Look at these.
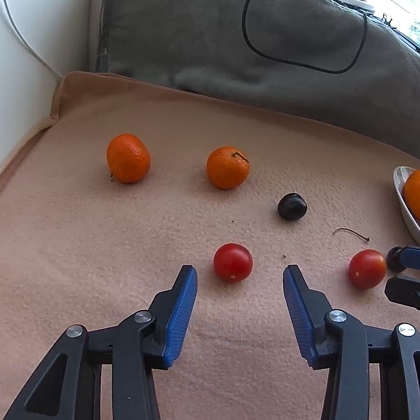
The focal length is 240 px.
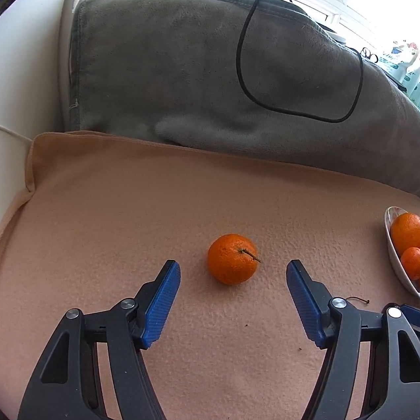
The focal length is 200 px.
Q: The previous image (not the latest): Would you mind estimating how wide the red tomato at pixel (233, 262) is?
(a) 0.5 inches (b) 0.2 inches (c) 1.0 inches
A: (c)
